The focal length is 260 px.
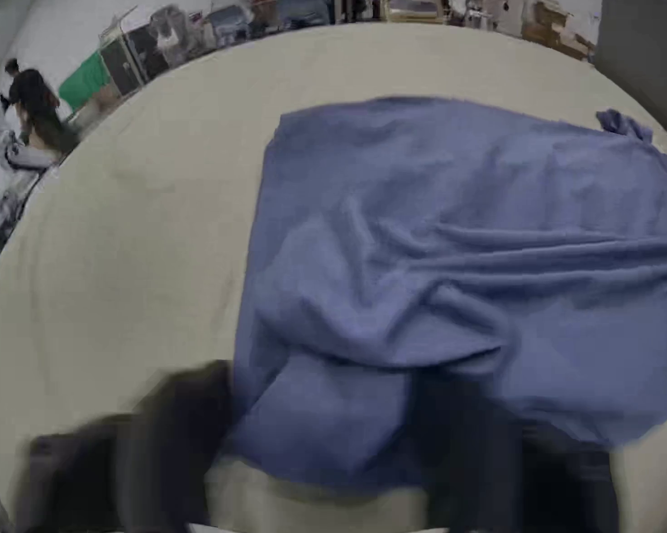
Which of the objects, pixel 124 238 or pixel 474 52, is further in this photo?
pixel 474 52

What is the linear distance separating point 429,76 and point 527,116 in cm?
14.8

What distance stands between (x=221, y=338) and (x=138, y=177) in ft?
0.93

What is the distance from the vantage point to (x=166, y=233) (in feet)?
0.61

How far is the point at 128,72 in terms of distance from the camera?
2.54 m

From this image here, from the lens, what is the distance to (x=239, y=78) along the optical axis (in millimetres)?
423

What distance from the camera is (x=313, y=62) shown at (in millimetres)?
387

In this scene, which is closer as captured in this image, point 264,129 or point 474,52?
point 264,129

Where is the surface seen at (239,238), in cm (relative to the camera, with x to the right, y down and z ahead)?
(-6.4, -1.8, 16.7)

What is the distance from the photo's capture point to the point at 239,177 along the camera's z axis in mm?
205

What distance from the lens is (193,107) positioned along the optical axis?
14.69 inches

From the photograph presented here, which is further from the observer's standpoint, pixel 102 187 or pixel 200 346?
pixel 102 187

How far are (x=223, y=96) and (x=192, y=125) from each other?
10.6 cm

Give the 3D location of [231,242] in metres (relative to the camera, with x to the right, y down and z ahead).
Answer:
(-0.070, -0.016, 0.166)

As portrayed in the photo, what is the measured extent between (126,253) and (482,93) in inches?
16.75

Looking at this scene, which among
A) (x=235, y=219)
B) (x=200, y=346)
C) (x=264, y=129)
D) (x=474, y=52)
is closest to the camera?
(x=200, y=346)

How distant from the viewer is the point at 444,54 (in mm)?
343

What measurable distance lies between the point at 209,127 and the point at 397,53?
369mm

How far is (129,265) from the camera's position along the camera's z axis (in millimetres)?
175

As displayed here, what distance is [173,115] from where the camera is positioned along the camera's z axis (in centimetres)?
38.7

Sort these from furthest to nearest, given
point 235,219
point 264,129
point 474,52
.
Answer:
point 474,52
point 264,129
point 235,219

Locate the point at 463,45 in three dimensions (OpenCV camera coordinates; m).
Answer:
(0.308, -0.497, 0.391)

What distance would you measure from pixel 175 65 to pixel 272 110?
348.7 cm
